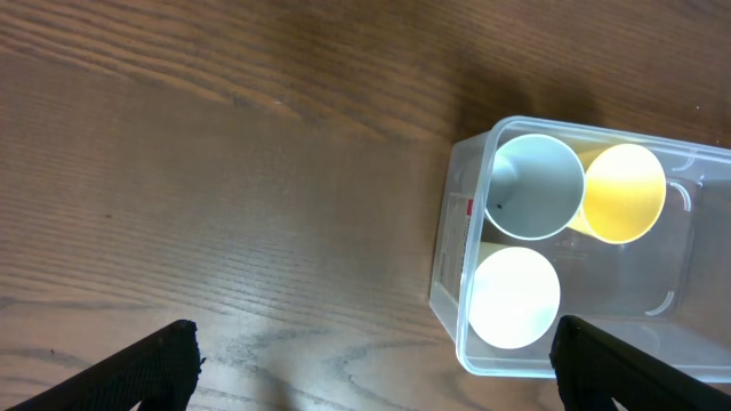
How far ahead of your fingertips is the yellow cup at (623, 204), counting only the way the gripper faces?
8.1 in

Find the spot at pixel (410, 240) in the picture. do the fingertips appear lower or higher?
Lower

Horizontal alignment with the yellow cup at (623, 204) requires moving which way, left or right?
Right

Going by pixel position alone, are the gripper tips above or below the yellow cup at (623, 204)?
Below

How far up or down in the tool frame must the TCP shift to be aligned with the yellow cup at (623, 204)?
2.4 in down

